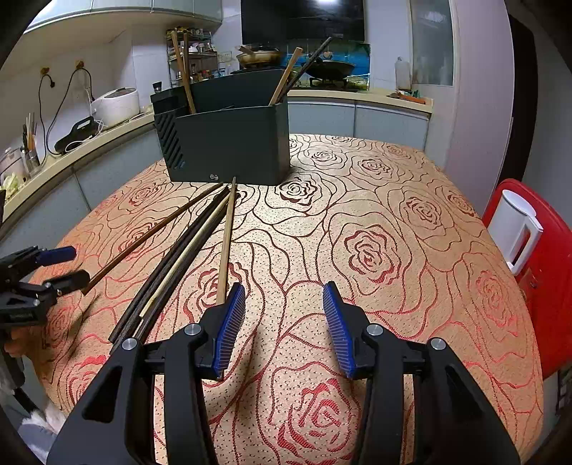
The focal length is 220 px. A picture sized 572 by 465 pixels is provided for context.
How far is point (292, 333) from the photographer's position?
0.14m

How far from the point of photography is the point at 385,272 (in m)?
0.18

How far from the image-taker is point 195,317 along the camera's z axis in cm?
15.1

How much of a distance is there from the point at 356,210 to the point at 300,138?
1.068 feet

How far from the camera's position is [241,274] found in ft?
0.60

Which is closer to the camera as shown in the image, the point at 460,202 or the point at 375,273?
the point at 375,273

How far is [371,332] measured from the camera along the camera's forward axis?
7.5 centimetres

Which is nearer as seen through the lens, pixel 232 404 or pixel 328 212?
pixel 232 404

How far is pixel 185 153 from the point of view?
31.1 cm

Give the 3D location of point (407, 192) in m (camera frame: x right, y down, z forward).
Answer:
(0.184, -0.064, 0.288)

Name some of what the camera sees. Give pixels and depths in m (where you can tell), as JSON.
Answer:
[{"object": "rice cooker", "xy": [116, 101], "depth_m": 0.717}, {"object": "bamboo chopstick", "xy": [226, 247], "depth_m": 0.208}, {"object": "counter", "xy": [72, 157]}, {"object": "white jug", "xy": [517, 229]}, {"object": "red stool", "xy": [547, 286]}]

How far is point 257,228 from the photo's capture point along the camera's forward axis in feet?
0.77

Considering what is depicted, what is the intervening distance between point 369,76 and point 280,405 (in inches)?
67.75

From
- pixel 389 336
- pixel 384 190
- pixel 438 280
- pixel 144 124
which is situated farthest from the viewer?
pixel 144 124

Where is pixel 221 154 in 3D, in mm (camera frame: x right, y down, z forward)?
(-90, -116, 297)

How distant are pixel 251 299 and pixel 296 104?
1.09 m

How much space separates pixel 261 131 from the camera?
10.27 inches

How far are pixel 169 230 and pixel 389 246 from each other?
24.7 cm
